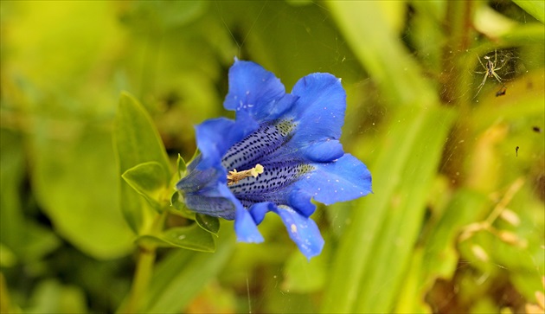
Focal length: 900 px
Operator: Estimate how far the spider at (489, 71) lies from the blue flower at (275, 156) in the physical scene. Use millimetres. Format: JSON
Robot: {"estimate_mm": 65}
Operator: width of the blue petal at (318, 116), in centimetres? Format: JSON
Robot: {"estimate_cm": 1.4}
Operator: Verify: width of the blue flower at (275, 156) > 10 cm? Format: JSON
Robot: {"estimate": false}
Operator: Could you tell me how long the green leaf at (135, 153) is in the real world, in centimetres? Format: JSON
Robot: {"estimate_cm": 3.8}
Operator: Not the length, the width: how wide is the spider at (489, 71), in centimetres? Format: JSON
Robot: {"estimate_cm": 0.8}
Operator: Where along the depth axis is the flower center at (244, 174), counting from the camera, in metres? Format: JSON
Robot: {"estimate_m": 0.220}
